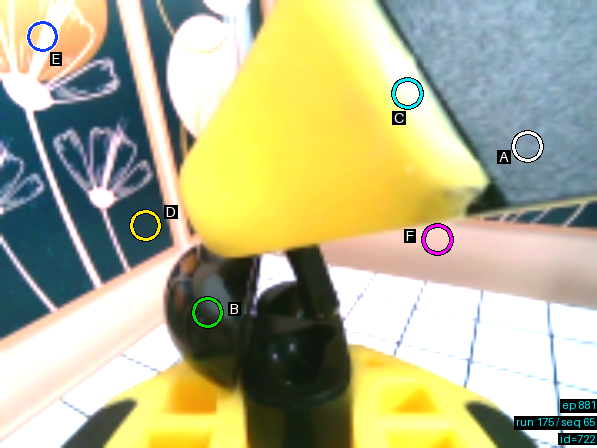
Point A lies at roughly 0.037 metres from the camera.
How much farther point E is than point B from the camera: 0.424 metres.
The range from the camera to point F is 0.751 metres.
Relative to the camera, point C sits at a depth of 0.038 metres.
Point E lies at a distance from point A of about 0.627 metres.
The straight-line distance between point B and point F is 0.751 metres.
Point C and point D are 0.682 metres apart.
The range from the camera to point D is 0.658 metres.
